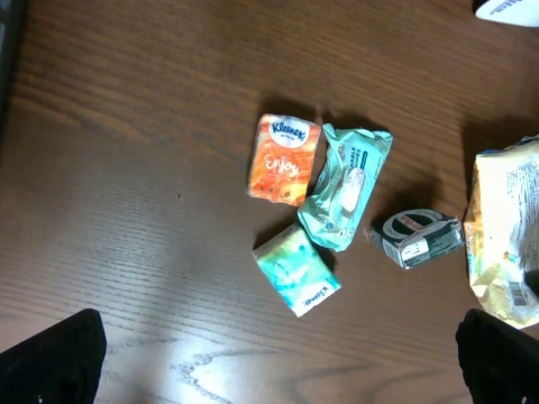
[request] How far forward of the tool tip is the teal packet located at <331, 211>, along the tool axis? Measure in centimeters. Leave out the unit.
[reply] 22.1
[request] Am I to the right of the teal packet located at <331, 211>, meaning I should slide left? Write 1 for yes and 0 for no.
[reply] 0
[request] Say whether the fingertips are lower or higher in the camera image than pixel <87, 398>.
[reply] higher
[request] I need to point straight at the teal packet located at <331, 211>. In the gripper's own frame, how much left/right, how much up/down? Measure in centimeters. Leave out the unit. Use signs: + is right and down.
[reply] 4.9, 7.9
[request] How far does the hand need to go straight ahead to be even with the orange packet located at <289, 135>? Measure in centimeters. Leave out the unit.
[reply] 23.6
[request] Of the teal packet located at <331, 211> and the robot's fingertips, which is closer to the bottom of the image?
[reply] the robot's fingertips
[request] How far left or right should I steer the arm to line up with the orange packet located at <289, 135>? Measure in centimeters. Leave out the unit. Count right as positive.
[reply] 1.0
